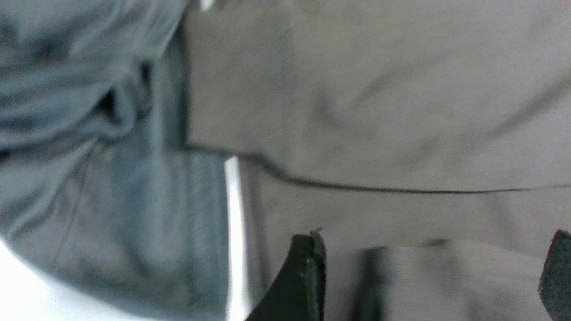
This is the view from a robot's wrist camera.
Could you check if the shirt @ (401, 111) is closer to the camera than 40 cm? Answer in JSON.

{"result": true}

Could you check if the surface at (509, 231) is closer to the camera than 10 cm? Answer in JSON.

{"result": false}

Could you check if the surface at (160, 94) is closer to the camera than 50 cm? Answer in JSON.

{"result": true}

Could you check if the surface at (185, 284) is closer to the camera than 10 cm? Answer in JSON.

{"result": false}

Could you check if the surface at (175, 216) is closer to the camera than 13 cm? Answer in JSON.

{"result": false}

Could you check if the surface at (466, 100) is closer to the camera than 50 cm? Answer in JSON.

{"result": true}

